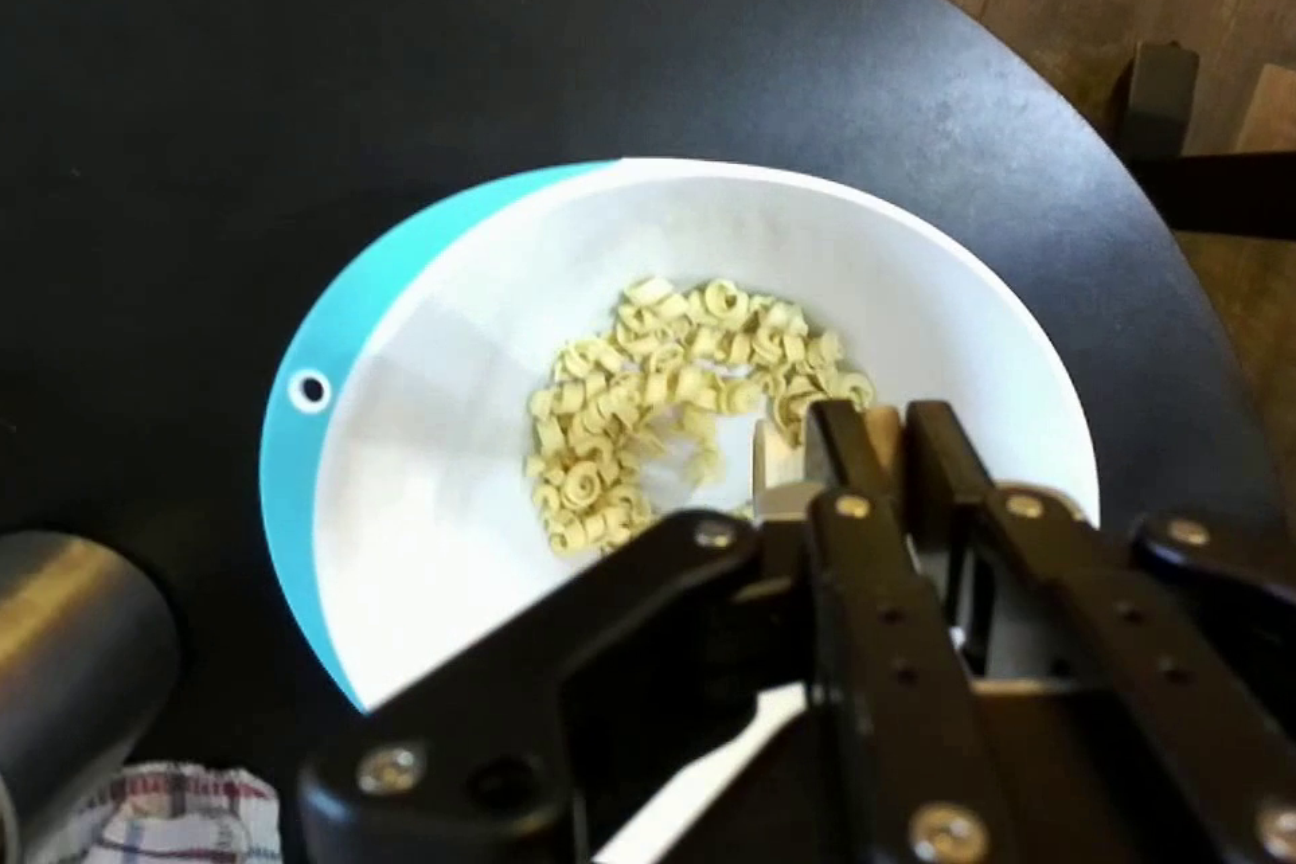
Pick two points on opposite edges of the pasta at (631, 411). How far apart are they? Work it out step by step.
Actual span ≈ 15.6 cm
Endpoints: (525, 471), (804, 315)
Span in the image = √((804 − 525)² + (471 − 315)²) = 320 px
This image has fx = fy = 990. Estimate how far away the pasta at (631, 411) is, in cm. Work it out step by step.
Distance from the camera = focal length × actual span / span in the image = 990 × 15.6 / 320 = 48.3 cm
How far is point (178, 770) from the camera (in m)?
0.54
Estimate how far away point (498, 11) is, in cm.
47.5
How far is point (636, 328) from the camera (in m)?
0.48
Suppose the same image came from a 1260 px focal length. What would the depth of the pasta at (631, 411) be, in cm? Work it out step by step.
Distance from the camera = focal length × actual span / span in the image = 1260 × 15.6 / 320 = 61.4 cm
